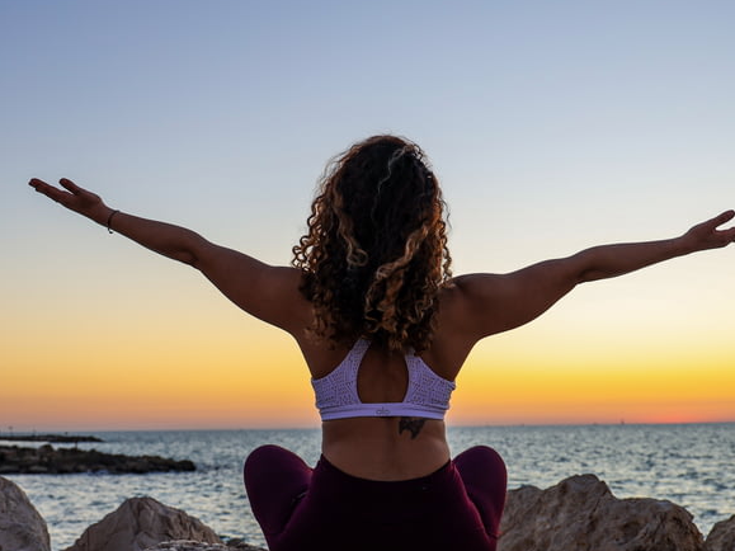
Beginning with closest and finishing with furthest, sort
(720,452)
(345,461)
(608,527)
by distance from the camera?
(345,461) → (608,527) → (720,452)

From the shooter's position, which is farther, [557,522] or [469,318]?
[557,522]

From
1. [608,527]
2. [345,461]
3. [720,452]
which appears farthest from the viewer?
[720,452]

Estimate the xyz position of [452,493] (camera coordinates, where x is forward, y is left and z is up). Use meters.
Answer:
(3.83, -0.36, -0.92)

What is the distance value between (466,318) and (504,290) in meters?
0.20

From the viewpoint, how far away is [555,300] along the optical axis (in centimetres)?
402

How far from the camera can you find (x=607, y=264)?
13.1 feet

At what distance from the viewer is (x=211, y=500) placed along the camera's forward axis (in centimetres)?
3252

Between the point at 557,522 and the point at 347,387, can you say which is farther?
the point at 557,522

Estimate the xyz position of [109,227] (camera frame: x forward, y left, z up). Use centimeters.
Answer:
(410, 114, 21)

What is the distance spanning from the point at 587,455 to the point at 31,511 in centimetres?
5908

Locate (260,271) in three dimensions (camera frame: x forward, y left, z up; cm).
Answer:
(396, 46, 2)

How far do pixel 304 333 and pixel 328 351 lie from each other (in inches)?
5.6

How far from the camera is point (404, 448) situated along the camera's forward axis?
3.78 m

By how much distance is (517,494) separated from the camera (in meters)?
8.01

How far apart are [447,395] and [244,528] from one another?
2025 cm

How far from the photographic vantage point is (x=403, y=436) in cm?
379

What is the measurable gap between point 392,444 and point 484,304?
734 mm

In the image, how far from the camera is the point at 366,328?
12.5ft

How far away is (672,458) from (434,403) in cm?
5736

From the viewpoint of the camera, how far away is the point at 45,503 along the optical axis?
31069mm

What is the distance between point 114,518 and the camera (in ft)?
28.9
